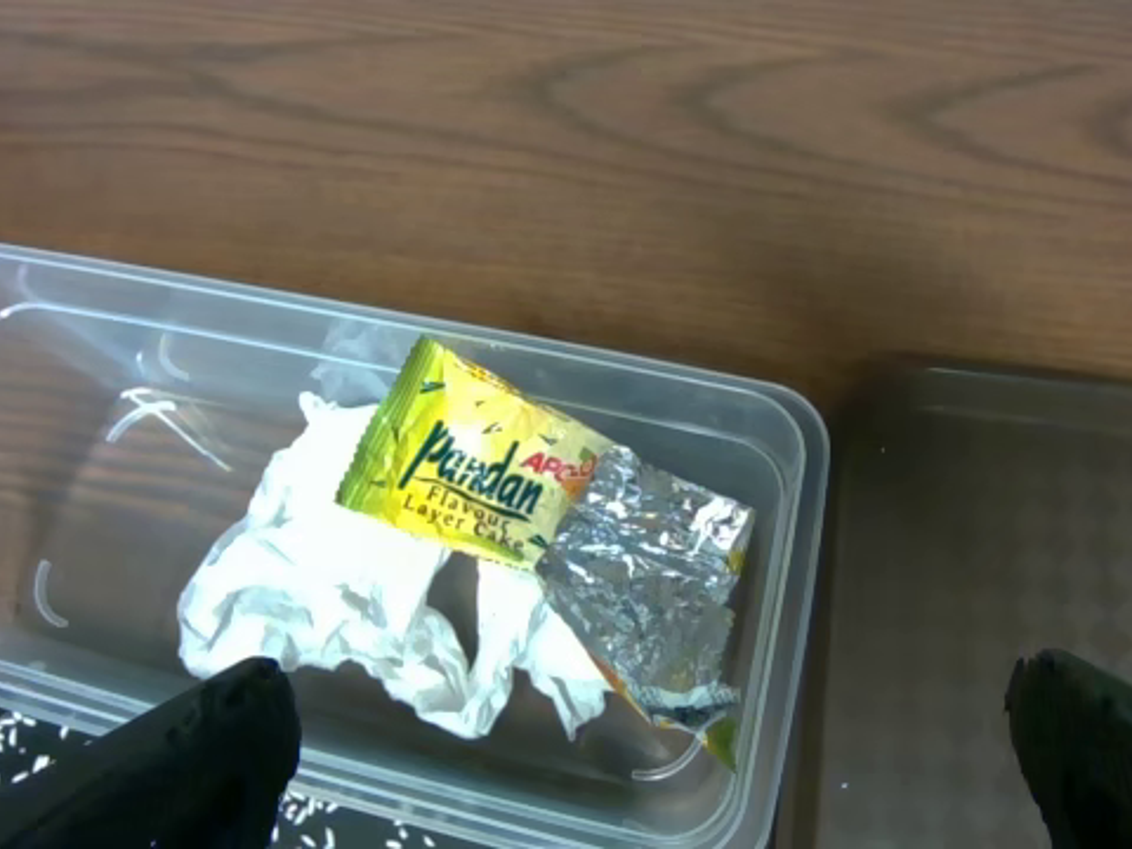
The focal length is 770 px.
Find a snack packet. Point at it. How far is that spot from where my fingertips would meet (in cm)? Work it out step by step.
Where the fingertips would meet: pixel (640, 696), depth: about 9.5 cm
Snack packet: pixel (465, 461), depth: about 24.1 cm
Forward = object depth - fingertip depth = 24.1 - 9.5 = 14.6 cm
Right of the fingertips: about -5.6 cm
Down from the fingertips: about -2.2 cm
Total distance = sqrt(forward^2 + right^2 + down^2) = sqrt(14.6^2 + (-5.6)^2 + (-2.2)^2) = 15.8 cm
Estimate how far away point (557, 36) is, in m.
0.420
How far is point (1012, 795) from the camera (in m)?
0.260
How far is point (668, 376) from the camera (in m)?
0.225
